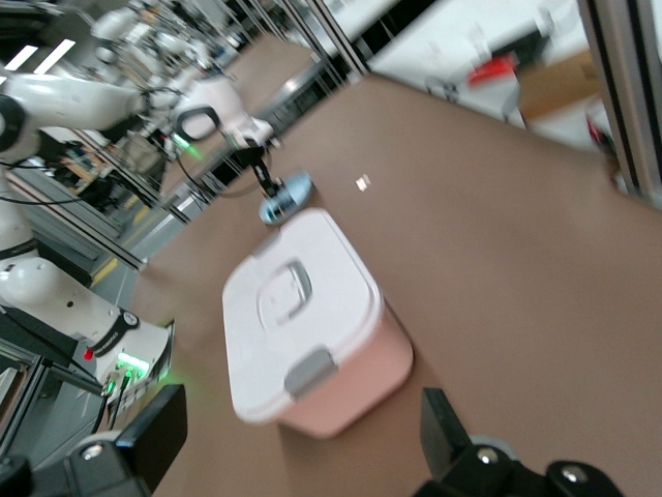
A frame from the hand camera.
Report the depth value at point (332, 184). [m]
About 1.047 meters.
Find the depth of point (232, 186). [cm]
That's 153.9 centimeters.
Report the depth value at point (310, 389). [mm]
It's roughly 461 millimeters from the lens.
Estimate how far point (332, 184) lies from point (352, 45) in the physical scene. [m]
Straight line: 0.691 meters.
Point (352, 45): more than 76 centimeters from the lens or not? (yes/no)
yes
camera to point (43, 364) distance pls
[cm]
The camera is 165.1 centimeters from point (43, 364).
